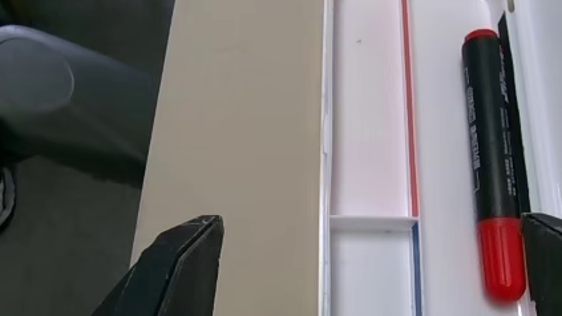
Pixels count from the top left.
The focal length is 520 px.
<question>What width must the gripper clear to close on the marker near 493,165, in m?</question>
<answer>0.017 metres.</answer>
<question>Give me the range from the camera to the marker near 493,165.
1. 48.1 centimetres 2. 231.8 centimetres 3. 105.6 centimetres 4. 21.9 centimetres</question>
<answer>4.</answer>
